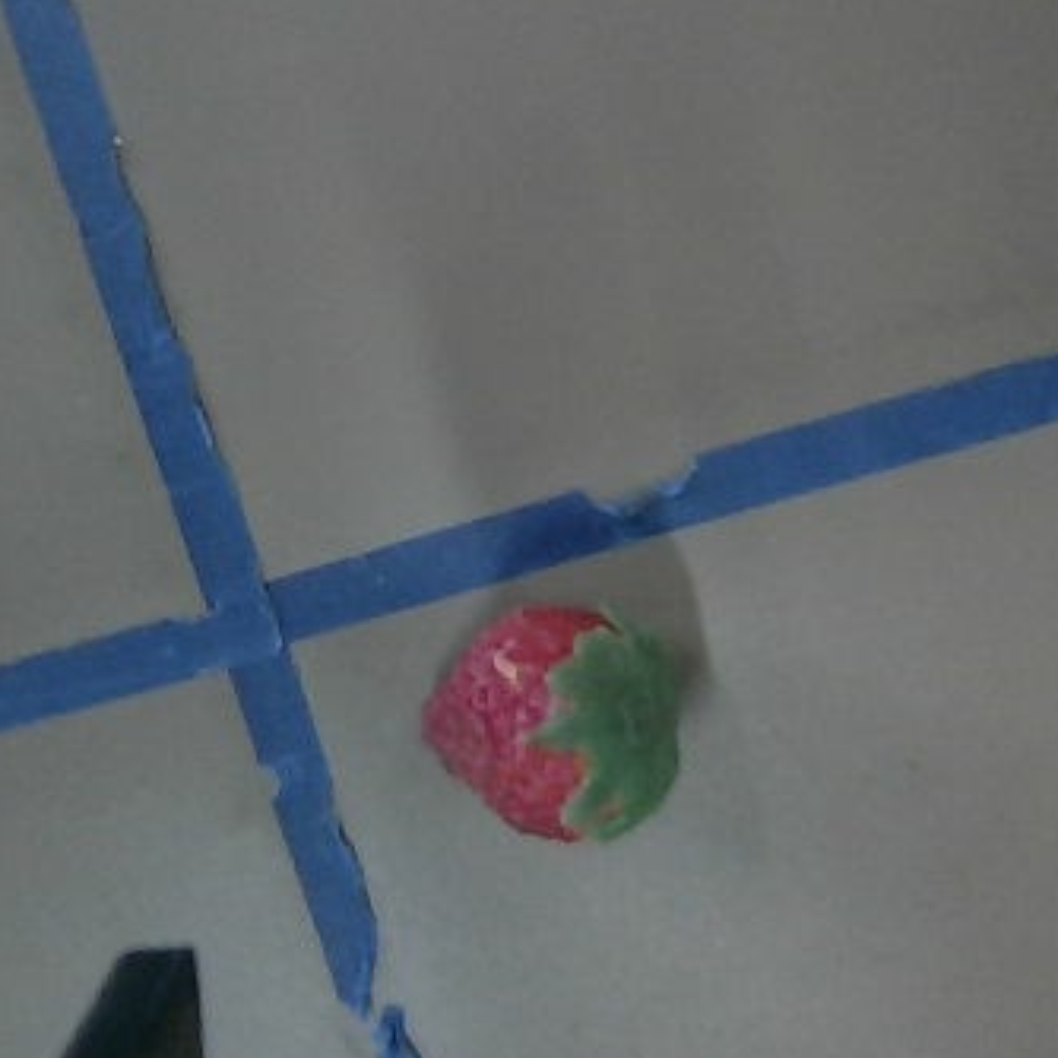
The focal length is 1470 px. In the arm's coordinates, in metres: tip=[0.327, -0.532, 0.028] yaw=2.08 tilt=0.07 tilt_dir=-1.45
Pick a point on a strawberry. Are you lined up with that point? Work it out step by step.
Strawberry: at (555, 717)
Spot straight below the gripper: (636, 800)
Error right in the picture ~ -0.010 m
Error up in the picture ~ 0.021 m
Picture right, in the arm's axes = (cos(yaw), sin(yaw)) = (cos(2.08), sin(2.08)) = (-0.487, 0.873)
Picture up, in the arm's axes = (-sin(yaw), cos(yaw)) = (-0.873, -0.487)
Move = error right * picture right + error up * picture up = -0.010 * (-0.487, 0.873) + 0.021 * (-0.873, -0.487) = (-0.013, -0.019) m
Target = tip + move = (0.327, -0.532) + (-0.013, -0.019) = (0.314, -0.551) m
Length of the move = sqrt((-0.013)**2 + (-0.019)**2) = 0.023 m
Lined up (within 0.02 m)? 0.023 >= 0.02, so no
